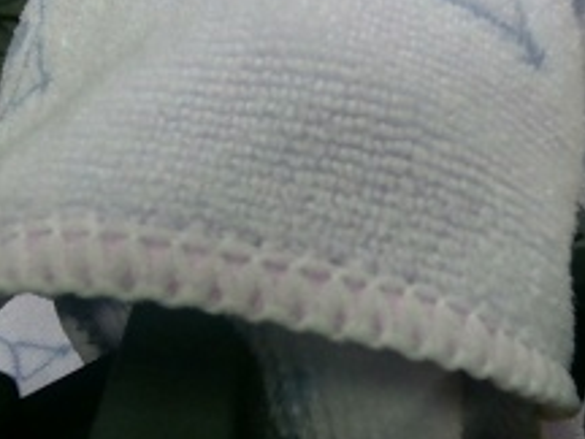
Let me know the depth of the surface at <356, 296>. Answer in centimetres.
Approximately 5.6 centimetres.
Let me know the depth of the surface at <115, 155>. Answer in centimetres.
Approximately 6.0 centimetres.
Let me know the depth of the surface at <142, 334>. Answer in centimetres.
Approximately 7.0 centimetres.
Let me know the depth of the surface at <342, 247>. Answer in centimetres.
Approximately 5.7 centimetres.
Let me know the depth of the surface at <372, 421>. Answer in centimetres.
Approximately 6.8 centimetres.
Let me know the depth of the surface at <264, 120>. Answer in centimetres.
Approximately 5.9 centimetres.
